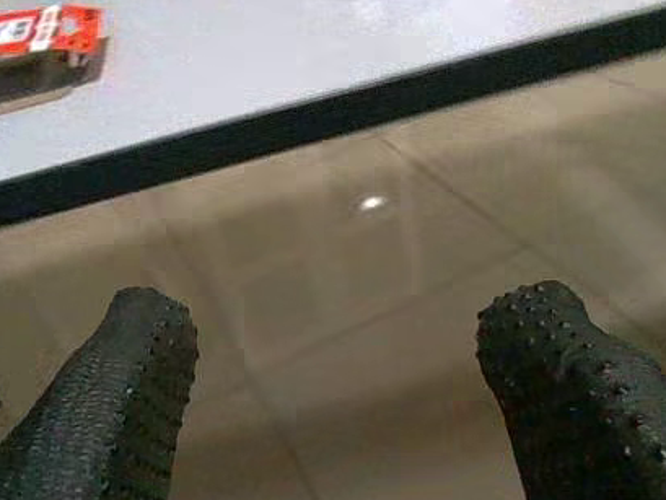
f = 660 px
(1) Checking: how far is point <363, 124> from my camera right now, in cm? No need to be exact.
Solution: 23 centimeters.
(2) What depth does the camera see point <249, 393> at, in cm? No need to be exact.
Solution: 97 centimeters.
(3) Quick check: how far is point <108, 111> from point <249, 393>, in cm? No need to be exact.
Solution: 78 centimeters.
(4) Given point <587, 424> and point <108, 111>, return the one farther from the camera.
Solution: Point <108, 111>.
(5) please estimate depth for point <124, 341>
(in cm) No need to be exact.
Solution: 8 centimeters.
(6) Camera-to-point <132, 173> range, in cm? No need to be exact.
Solution: 22 centimeters.
(7) i need the depth for point <246, 357>
(in cm) No need to be exact.
Solution: 102 centimeters.
